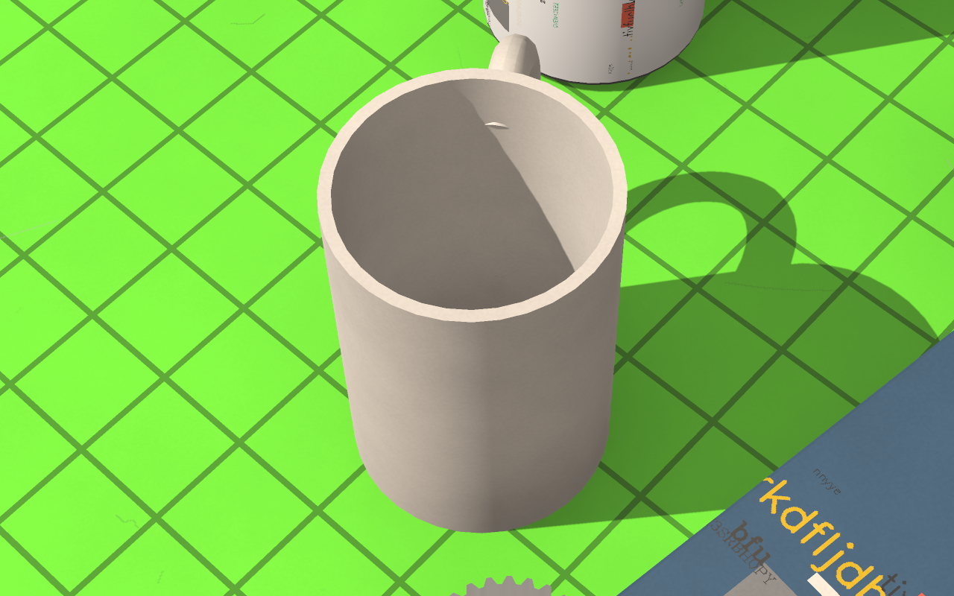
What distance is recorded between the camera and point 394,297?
393 mm

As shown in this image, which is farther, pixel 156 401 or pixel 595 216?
pixel 156 401

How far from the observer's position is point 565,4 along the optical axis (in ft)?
1.704

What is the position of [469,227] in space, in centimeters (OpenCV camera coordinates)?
(-0.2, -1.8, 47.4)

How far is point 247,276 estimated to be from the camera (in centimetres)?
51.9

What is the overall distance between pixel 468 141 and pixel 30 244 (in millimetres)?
149

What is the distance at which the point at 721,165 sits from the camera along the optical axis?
1.757 ft

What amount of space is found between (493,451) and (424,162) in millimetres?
70

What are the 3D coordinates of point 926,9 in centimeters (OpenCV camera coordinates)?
(13.4, -8.6, 56.4)

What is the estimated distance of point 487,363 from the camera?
0.405m

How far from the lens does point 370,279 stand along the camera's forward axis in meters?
0.396

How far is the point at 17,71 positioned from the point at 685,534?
24.2cm

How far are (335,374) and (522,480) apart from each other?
0.071 m

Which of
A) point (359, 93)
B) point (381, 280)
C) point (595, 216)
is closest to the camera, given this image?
point (595, 216)

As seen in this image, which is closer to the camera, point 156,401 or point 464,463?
point 464,463

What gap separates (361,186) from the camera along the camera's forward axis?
0.434 metres

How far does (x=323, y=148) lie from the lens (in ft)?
1.778

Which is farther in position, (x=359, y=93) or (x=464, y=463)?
(x=359, y=93)

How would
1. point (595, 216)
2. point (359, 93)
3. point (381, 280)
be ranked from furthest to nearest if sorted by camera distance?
point (359, 93) → point (381, 280) → point (595, 216)

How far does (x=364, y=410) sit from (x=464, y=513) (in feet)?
0.128

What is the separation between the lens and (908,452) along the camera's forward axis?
386 millimetres

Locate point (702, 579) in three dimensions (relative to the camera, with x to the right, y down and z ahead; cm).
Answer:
(4.4, 5.5, 37.2)

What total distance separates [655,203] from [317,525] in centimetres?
13.3
